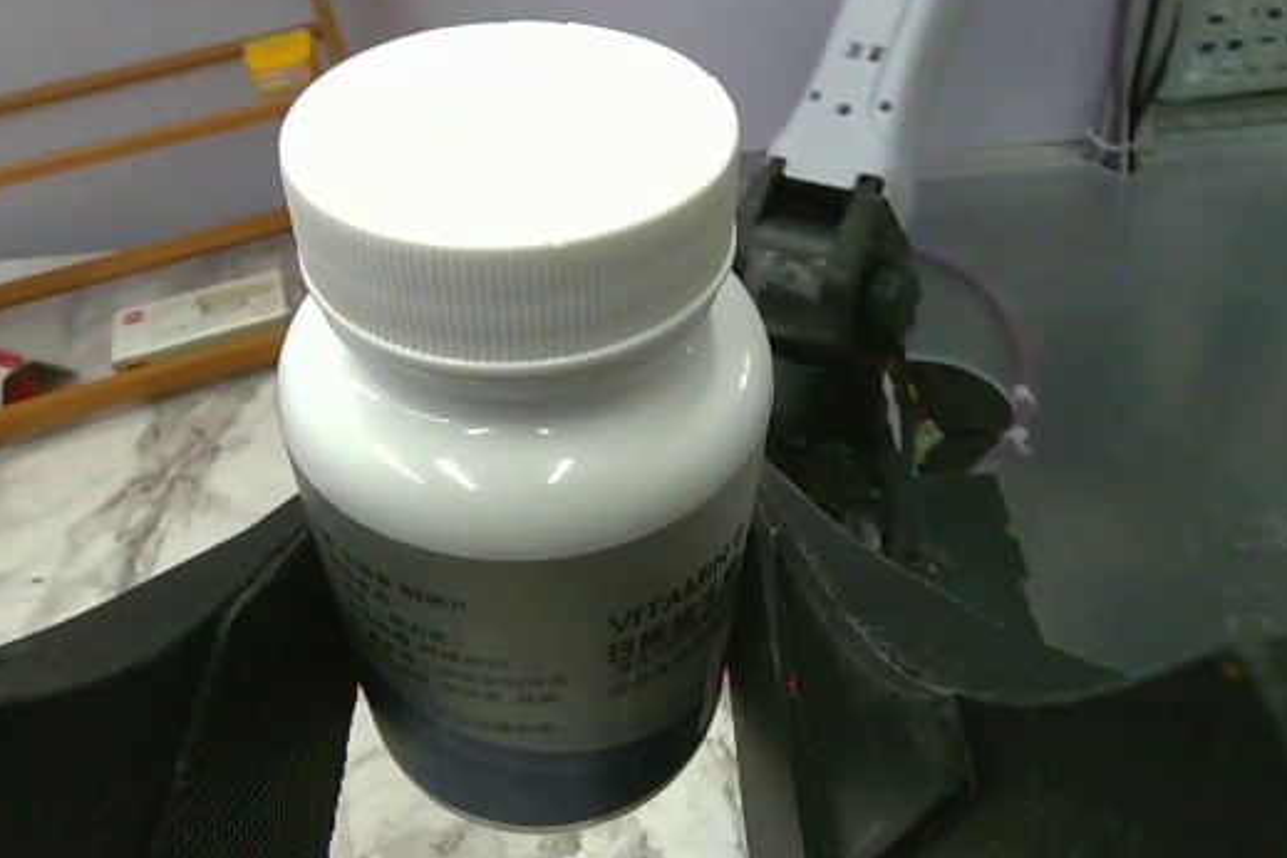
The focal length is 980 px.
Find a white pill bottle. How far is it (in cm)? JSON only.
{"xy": [524, 368], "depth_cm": 7.5}
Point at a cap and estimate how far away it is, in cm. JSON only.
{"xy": [514, 189], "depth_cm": 7.3}
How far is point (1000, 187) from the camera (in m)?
0.700
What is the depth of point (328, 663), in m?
0.115
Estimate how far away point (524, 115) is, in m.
0.080
